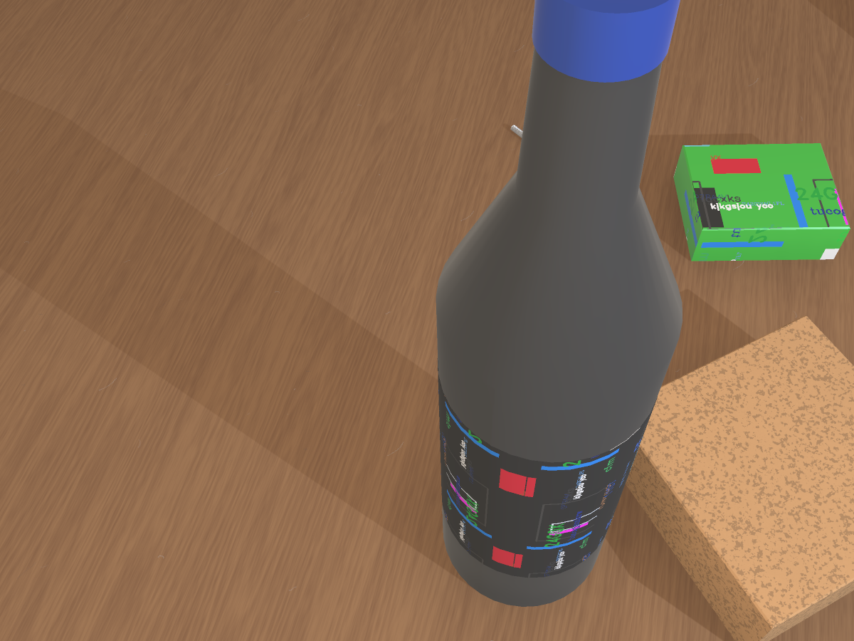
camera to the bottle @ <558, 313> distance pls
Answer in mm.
239

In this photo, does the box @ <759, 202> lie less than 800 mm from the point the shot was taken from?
Yes.

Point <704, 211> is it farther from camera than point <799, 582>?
Yes.

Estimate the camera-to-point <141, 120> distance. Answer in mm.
599

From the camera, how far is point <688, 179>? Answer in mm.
522

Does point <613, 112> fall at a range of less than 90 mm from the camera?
No.

